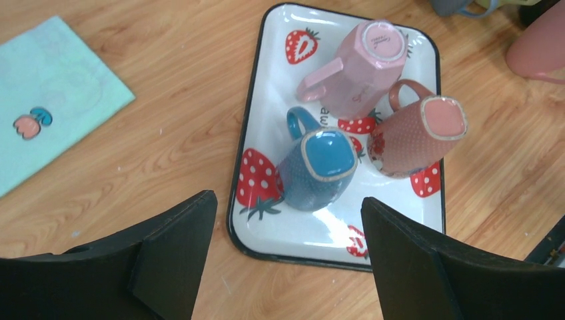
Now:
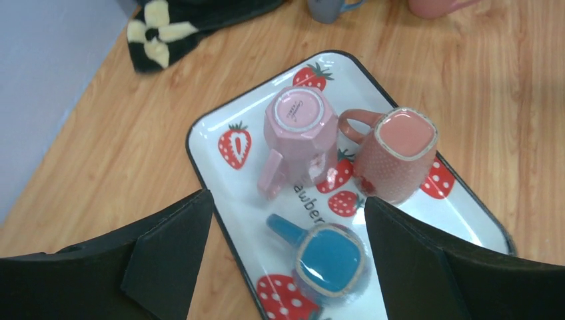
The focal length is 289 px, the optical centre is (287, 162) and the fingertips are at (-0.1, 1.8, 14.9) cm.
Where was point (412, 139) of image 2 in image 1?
[444, 124]
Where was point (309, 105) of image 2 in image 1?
[393, 44]
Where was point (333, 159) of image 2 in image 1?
[366, 110]
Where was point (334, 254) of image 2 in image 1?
[332, 156]
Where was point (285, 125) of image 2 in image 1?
[366, 44]
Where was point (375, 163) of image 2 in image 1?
[401, 128]
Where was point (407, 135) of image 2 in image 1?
[444, 119]
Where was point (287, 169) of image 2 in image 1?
[332, 86]
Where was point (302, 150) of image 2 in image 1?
[361, 73]
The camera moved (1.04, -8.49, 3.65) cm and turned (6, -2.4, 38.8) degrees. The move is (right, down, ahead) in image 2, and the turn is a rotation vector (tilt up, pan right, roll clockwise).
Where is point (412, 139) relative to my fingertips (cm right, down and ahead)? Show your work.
In image 1: (444, 124)
Lens distortion: small
Without the rotation = (444, 124) rotated by (-6, 2.4, -38.8) degrees = (406, 59)
Shift in y = 59 - 139 = -80 px
Pixels from centre = 59 - 162 = -103 px
Depth = (focal length * move down - pixels from centre * move ahead) / shift = (289 * (-8.49) - (-103) * 3.65) / (-80) = (-2453.61 - (-375.95)) / (-80) = -2077.66 / (-80) = 26.0 cm
Right of the camera = (x - centre x) * depth / focal length = (412 - 287) * 26.0 / 289 = 11.2 cm
Down from the camera = (y - centre y) * depth / focal length = (139 - 162) * 26.0 / 289 = -2.1 cm
From the fingertips = (right, down, depth) - fingertips = (11.2, -2.1, 26.0) - (-0.1, 1.8, 14.9) = (11.3, -3.9, 11.1) cm
Between the fingers? no
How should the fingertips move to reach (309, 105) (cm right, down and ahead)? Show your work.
In image 1: (393, 44)
Lens distortion: small
Without the rotation = (393, 44) rotated by (-6, 2.4, -38.8) degrees = (316, 33)
Shift in y = 33 - 105 = -72 px
Pixels from centre = 33 - 162 = -129 px
Depth = (focal length * move down - pixels from centre * move ahead) / shift = (289 * (-8.49) - (-129) * 3.65) / (-72) = (-2453.61 - (-470.85)) / (-72) = -1982.76 / (-72) = 27.5 cm
Right of the camera = (x - centre x) * depth / focal length = (309 - 287) * 27.5 / 289 = 2.1 cm
Down from the camera = (y - centre y) * depth / focal length = (105 - 162) * 27.5 / 289 = -5.4 cm
From the fingertips = (right, down, depth) - fingertips = (2.1, -5.4, 27.5) - (-0.1, 1.8, 14.9) = (2.2, -7.2, 12.6) cm
Between the fingers? no
